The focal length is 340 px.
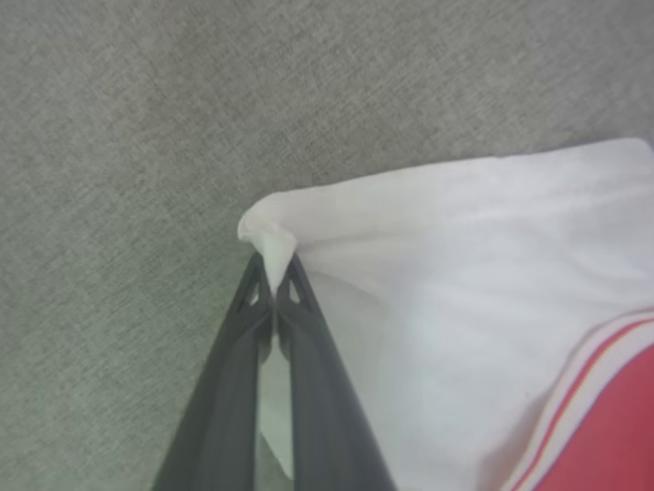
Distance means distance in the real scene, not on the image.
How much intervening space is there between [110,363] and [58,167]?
0.060 m

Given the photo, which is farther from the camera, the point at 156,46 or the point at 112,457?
the point at 112,457

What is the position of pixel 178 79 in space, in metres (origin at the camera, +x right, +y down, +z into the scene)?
(-0.038, -0.043, 0.080)

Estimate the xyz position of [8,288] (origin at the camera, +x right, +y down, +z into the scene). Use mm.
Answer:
(-95, 13, 88)

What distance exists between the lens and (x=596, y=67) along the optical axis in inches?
3.54

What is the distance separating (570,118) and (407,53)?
0.048 metres

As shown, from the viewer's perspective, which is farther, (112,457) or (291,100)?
(112,457)

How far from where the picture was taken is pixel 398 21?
0.082m

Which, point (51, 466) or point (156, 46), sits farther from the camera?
point (51, 466)

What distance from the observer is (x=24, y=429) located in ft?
0.330

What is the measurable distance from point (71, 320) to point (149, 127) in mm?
63

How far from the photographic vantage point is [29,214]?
8.4 centimetres

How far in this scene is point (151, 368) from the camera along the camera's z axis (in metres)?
0.099

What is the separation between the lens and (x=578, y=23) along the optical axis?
8.7cm

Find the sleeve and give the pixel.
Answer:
(470, 273)

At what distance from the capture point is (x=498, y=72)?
8.7cm

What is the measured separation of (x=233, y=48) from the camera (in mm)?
79

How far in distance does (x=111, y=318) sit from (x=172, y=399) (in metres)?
0.033
